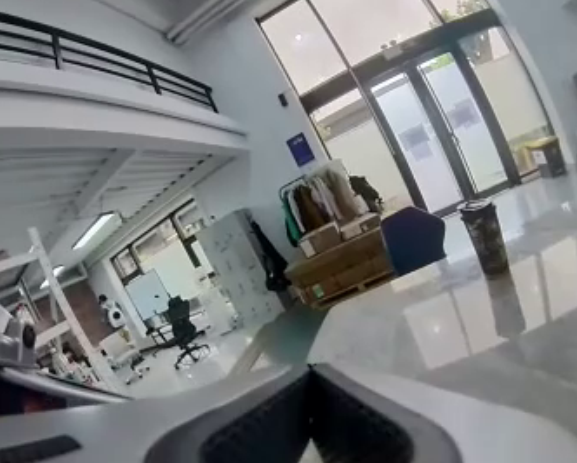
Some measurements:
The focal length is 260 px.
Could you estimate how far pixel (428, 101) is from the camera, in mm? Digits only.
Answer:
3458
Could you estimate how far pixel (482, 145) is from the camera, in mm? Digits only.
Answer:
3290
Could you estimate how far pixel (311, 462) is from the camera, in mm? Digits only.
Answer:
329
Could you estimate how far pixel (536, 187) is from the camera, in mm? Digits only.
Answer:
2752
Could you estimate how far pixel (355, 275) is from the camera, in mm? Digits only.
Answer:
2754
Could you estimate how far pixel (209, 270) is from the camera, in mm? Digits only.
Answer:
4804
